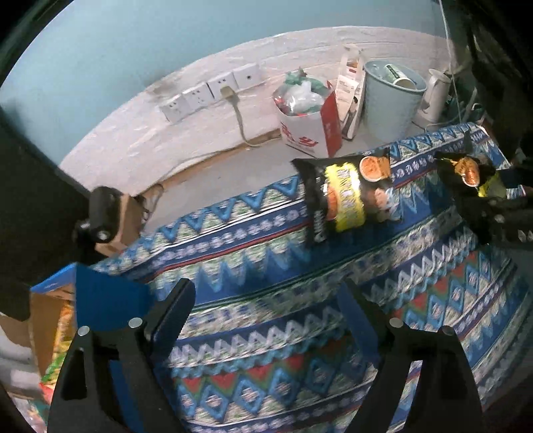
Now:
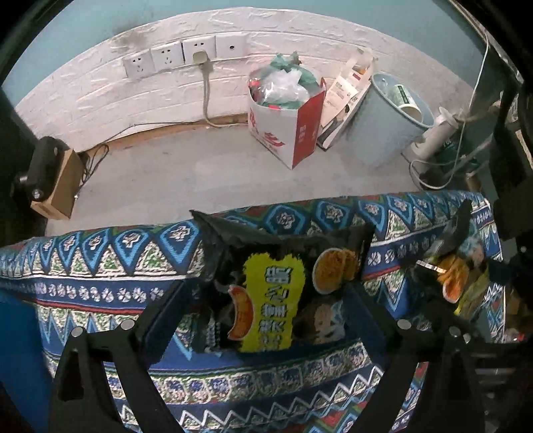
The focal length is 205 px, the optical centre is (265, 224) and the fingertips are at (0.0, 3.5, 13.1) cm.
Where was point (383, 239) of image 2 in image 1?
[399, 160]
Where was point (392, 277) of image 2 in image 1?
[416, 183]
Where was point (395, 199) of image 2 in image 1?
[402, 140]
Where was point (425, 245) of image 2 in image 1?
[431, 159]
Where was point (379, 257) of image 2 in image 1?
[403, 171]
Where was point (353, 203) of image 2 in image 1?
[375, 147]
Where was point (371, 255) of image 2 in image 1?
[397, 171]
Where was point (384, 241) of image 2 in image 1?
[400, 161]
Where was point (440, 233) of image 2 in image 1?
[440, 151]
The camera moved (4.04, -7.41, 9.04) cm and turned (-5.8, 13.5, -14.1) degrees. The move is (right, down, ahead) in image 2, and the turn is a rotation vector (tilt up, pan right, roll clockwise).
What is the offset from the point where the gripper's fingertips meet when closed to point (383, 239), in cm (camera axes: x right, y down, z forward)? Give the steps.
Same point in image 1: (399, 160)
Lens distortion: too large to triangulate
Depth ≈ 13.8 cm
Right of the camera ≈ 9.1 cm
Down from the camera ≈ 1.1 cm
From the fingertips = (right, down, depth) − fingertips = (9.1, 1.1, 13.8) − (0.0, 3.5, 13.1) = (9.1, -2.4, 0.7) cm
If I closed now, would that point be between the fingertips? no
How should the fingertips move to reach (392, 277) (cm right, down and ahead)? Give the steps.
Same point in image 1: (416, 183)
Lens distortion: too large to triangulate
Depth ≈ 13.8 cm
Right of the camera ≈ 10.2 cm
Down from the camera ≈ 4.3 cm
From the fingertips = (right, down, depth) − fingertips = (10.2, 4.3, 13.8) − (0.0, 3.5, 13.1) = (10.2, 0.8, 0.7) cm
If I closed now, would that point be between the fingertips? no
